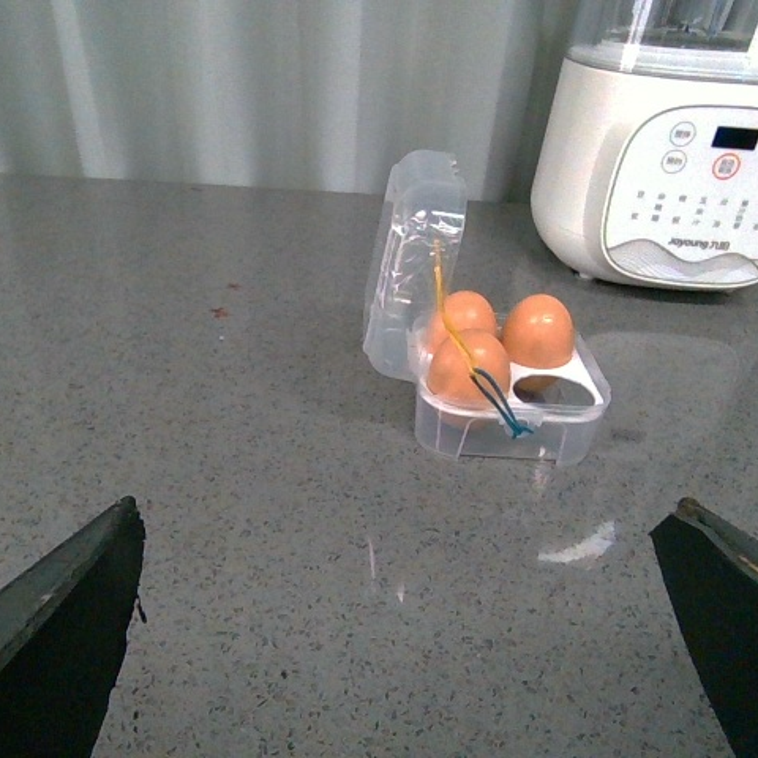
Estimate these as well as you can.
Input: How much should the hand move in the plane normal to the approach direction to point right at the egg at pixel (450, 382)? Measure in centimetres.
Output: You'd move 4.5cm right and 8.6cm down.
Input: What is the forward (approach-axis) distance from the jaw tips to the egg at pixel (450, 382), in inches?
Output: 7.7in forward.
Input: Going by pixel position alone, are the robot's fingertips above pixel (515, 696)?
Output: Yes.
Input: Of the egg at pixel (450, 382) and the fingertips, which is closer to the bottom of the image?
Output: The fingertips are nearer the bottom of the image than the egg at pixel (450, 382).
